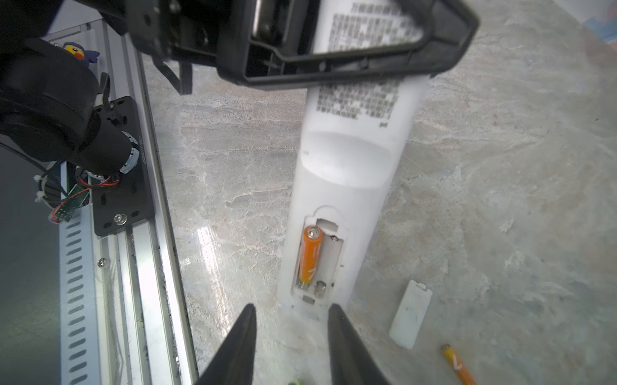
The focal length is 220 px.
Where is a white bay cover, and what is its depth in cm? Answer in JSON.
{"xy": [410, 315], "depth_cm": 22.5}
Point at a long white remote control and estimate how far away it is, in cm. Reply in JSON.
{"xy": [351, 159], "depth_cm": 10.1}
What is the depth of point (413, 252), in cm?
25.1
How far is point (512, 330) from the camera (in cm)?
22.1
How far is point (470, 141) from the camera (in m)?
0.29
